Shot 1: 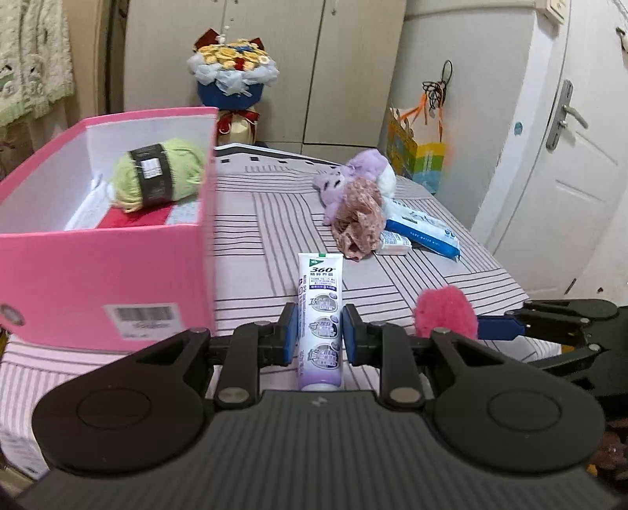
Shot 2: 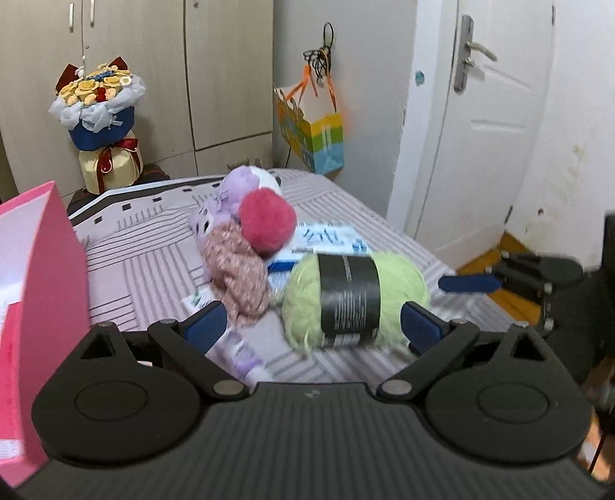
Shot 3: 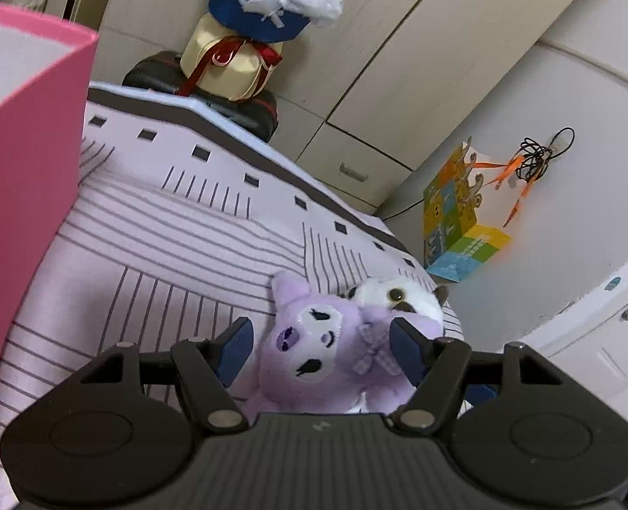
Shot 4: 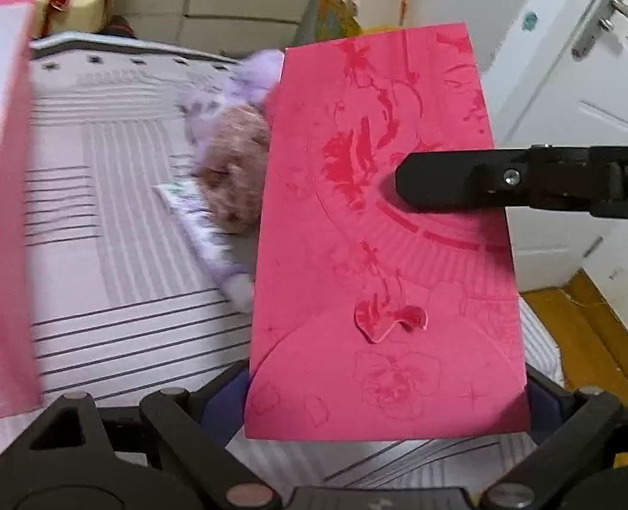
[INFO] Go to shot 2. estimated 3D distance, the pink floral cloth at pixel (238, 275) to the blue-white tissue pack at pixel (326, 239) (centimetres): 11.7
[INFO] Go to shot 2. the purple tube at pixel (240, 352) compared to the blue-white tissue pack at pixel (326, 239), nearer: purple tube
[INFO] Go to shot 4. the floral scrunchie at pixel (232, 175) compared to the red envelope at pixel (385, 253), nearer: red envelope
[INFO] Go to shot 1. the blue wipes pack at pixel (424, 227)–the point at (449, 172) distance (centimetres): 58.6
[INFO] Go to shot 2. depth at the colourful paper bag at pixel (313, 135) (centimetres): 72.3
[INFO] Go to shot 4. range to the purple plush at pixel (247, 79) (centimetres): 34.7
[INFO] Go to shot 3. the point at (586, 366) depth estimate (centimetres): 57.9
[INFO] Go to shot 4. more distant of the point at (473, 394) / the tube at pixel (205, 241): tube at pixel (205, 241)
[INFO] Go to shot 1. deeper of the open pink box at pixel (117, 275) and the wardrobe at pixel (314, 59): wardrobe
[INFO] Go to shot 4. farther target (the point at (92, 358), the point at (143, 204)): point at (143, 204)
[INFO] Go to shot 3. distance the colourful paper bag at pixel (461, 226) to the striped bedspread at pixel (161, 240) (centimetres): 55.4
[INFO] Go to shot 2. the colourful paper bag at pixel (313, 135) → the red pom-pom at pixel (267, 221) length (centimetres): 54.6
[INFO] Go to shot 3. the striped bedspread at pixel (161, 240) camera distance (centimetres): 19.8
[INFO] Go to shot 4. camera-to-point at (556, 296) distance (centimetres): 150.2
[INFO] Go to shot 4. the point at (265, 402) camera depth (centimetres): 12.8
